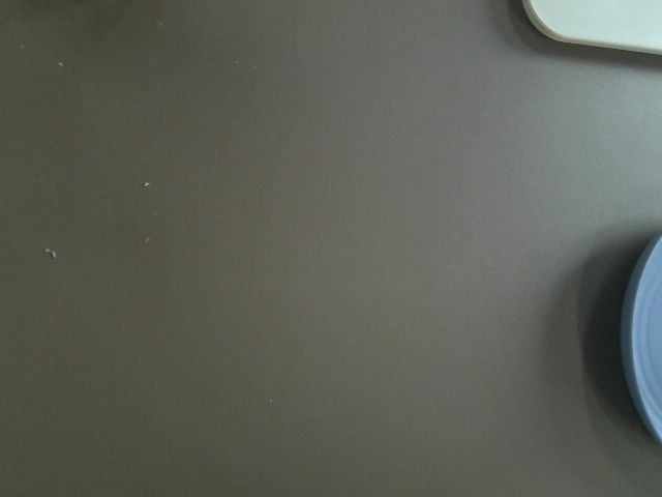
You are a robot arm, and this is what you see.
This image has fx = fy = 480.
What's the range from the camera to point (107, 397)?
27.5 centimetres

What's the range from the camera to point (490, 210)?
34.9 centimetres

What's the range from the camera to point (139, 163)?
28.9 centimetres

